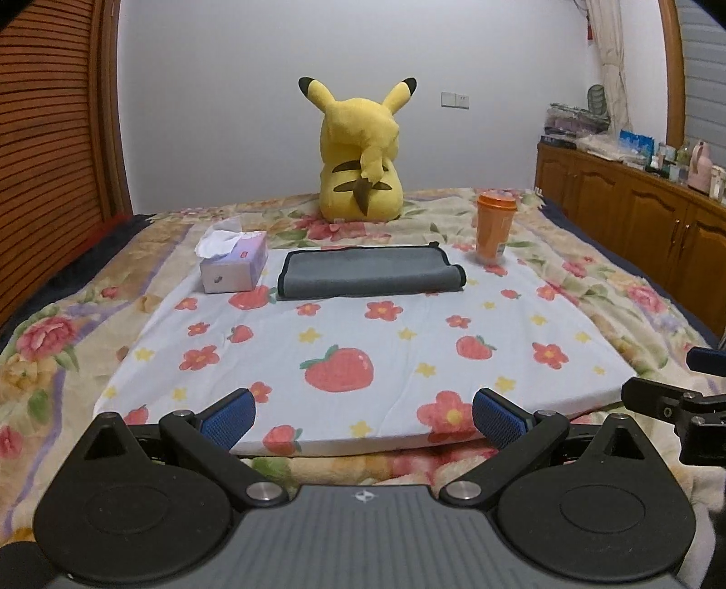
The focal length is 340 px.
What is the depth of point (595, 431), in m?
0.084
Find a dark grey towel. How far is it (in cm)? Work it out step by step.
Position in the image: (370, 272)
Endpoints: (278, 276), (461, 266)
Apparent size = √((461 − 278)² + (276 − 266)²) = 183 px
True size ≈ 28.9 cm
Depth = focal length × true size / apparent size = 340 × 28.9 / 183 = 53.7 cm
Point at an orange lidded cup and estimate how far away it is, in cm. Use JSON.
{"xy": [495, 224], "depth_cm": 57.0}
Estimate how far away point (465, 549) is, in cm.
4.3
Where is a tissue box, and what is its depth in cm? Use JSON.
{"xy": [234, 267], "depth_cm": 49.5}
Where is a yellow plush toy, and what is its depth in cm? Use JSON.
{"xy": [361, 154], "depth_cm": 78.3}
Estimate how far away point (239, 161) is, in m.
1.597
